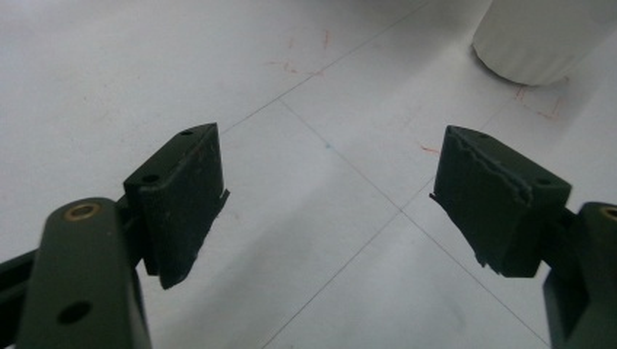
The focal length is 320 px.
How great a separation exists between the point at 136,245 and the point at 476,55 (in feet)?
0.755

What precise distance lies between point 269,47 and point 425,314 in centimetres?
17.5

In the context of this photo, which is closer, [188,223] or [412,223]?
[188,223]

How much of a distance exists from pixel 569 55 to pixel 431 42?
7.7 centimetres

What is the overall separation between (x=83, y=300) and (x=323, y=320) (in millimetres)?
97

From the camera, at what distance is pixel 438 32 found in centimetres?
22.0

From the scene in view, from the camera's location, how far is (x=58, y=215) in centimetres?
7.0

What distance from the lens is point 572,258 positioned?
66mm

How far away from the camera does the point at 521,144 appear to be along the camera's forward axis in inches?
7.05

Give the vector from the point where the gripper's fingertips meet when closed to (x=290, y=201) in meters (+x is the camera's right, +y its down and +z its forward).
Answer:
(-0.014, 0.018, 0.046)

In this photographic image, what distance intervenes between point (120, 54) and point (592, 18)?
0.257 metres

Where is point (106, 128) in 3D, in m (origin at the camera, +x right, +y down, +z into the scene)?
(-0.107, -0.024, 0.166)

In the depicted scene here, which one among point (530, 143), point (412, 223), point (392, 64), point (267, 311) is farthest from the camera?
point (392, 64)

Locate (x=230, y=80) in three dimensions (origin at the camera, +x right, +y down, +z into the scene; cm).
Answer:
(-4.7, -5.6, 18.8)

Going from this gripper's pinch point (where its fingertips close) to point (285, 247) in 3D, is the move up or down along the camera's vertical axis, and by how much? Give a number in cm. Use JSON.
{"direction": "down", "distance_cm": 3.8}

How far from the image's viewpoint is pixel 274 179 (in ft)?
0.520

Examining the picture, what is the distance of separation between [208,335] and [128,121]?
11.8 cm

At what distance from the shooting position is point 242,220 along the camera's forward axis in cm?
14.7

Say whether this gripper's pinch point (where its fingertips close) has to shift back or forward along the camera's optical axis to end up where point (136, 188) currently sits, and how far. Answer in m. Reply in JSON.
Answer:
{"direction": "back", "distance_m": 0.035}

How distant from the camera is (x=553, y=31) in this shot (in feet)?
0.539

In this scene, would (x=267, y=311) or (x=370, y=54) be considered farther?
(x=370, y=54)

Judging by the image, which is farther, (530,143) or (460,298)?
(530,143)

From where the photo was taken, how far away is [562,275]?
67 mm

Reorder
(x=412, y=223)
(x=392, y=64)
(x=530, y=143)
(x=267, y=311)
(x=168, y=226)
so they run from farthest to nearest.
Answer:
1. (x=392, y=64)
2. (x=530, y=143)
3. (x=412, y=223)
4. (x=267, y=311)
5. (x=168, y=226)

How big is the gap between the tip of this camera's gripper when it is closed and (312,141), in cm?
6.5

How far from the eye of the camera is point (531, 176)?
0.248 ft

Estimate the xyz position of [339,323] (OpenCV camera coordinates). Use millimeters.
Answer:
(13, 61, 129)
